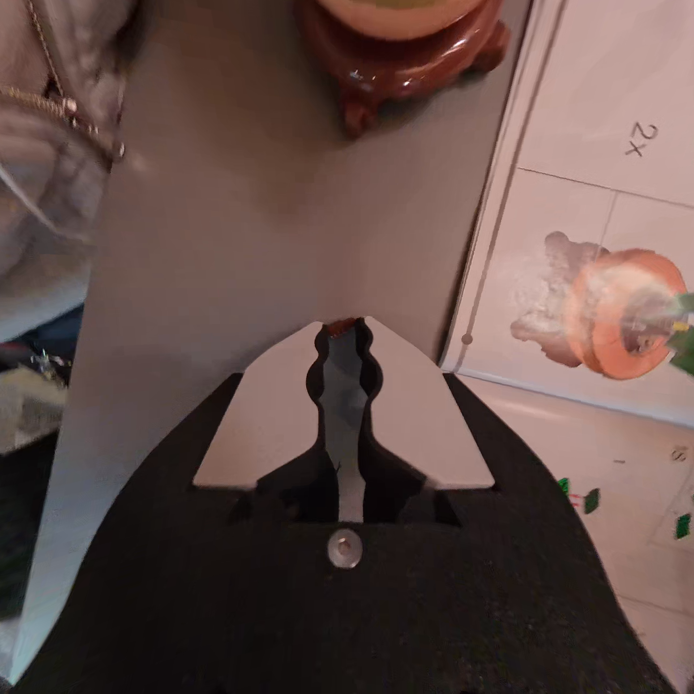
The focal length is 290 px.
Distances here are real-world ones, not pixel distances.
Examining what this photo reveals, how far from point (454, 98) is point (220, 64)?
10.7 cm

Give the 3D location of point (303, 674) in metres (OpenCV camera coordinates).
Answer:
(-0.006, 0.042, 0.037)

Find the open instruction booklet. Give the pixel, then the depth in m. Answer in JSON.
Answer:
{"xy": [599, 188], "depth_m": 0.128}

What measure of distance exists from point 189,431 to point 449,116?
16.1 centimetres

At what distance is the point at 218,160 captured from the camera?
0.14 m

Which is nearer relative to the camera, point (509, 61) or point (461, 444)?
point (461, 444)

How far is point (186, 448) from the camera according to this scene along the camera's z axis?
0.230 feet

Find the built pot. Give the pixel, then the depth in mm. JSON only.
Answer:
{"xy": [406, 63], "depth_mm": 104}

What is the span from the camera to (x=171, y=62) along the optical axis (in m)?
0.13

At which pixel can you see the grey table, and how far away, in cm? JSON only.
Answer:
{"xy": [244, 225], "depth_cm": 14.1}

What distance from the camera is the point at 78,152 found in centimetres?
13.3

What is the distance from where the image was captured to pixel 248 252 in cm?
14.3

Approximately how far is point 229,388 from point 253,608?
0.184 feet

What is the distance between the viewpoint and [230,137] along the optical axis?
13.7 cm

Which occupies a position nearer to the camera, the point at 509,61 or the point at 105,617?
the point at 105,617

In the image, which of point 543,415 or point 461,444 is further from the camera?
point 543,415

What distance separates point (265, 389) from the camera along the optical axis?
3.43 inches

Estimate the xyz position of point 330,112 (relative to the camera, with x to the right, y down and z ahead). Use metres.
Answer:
(-0.007, -0.107, 0.132)

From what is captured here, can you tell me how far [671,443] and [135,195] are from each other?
0.29 meters

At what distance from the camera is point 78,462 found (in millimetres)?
164
